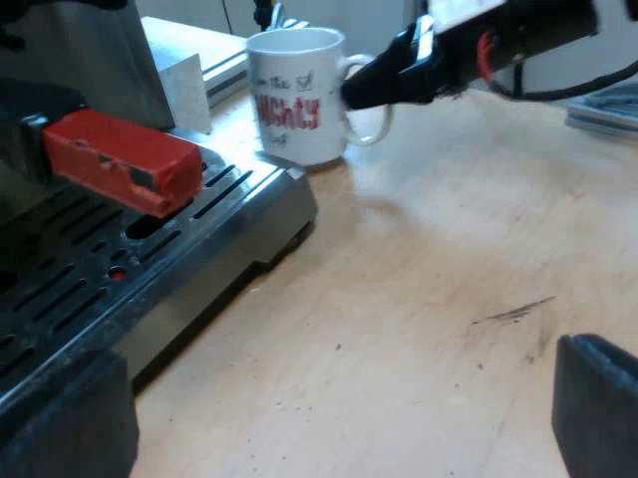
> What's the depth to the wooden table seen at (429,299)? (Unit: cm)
About 40.1 cm
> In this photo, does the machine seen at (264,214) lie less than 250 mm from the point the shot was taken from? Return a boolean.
False
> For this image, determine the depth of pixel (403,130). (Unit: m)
About 0.588 m
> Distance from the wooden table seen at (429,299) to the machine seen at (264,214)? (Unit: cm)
About 12.3 cm
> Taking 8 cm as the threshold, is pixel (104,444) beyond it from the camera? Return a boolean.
True
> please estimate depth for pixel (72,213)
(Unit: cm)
About 39.2 cm
